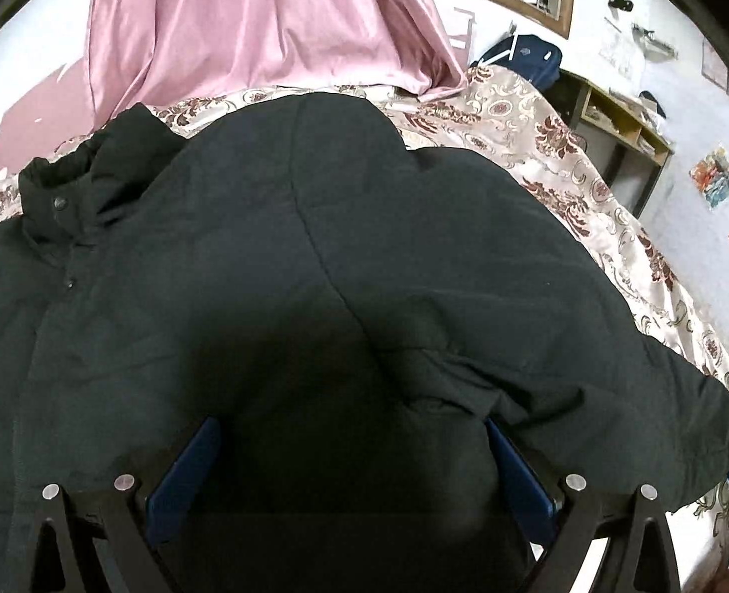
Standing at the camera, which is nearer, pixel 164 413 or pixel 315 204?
pixel 164 413

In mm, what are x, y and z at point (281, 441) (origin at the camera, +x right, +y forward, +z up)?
(-29, 96, -50)

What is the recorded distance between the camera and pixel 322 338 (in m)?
0.117

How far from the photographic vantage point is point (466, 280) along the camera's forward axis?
12.4 centimetres

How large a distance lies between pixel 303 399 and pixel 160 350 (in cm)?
7.6

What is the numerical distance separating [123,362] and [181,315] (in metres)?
0.042

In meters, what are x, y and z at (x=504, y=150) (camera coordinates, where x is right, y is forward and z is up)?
(0.292, 0.549, 0.311)

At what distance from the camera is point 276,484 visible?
0.281 ft

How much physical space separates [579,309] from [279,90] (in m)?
0.755

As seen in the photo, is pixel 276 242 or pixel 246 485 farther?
pixel 276 242

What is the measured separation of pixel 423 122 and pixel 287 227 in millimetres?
403

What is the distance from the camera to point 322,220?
144mm

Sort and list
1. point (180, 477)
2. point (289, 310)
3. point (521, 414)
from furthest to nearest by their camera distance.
point (289, 310)
point (521, 414)
point (180, 477)

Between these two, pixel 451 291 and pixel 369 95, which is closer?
pixel 451 291

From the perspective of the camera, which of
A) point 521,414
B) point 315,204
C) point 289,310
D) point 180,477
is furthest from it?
point 315,204

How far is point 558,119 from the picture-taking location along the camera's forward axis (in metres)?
0.563

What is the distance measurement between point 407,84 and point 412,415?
0.893m

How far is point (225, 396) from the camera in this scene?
107mm

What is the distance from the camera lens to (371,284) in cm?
12.6

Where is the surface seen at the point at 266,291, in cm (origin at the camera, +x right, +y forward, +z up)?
(-4.2, 12.8, 0.2)

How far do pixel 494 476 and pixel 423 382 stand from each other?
4.2cm

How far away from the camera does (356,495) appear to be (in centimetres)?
8.2

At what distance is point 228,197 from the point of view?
155mm
